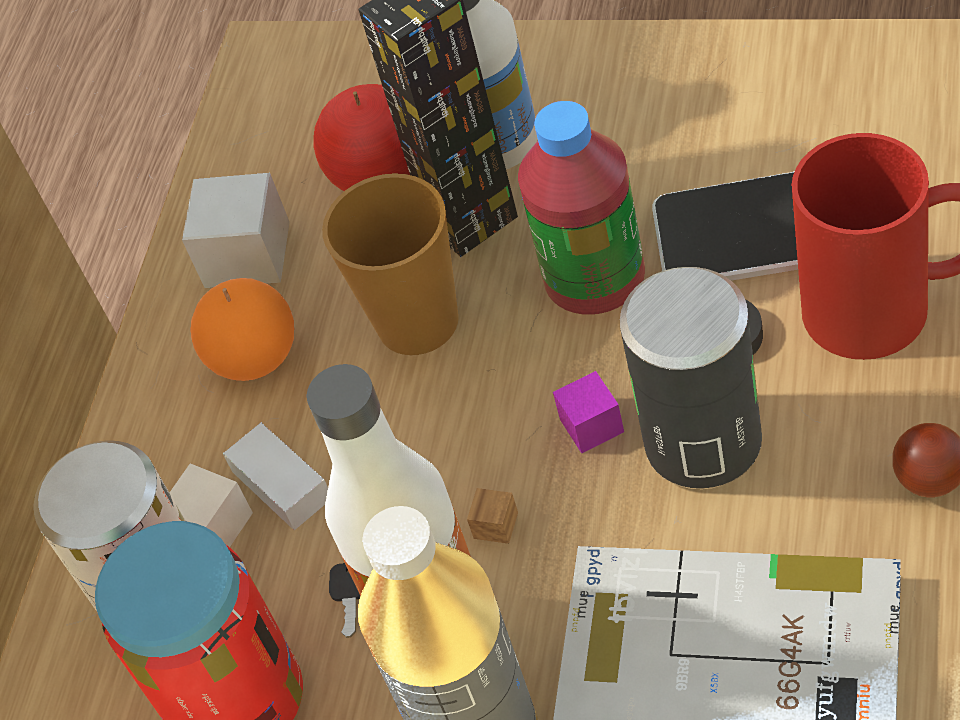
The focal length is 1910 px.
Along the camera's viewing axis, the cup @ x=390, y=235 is 45.1 in out.
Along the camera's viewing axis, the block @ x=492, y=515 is 41.4 in out.
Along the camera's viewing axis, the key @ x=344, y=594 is 41.7 in out.
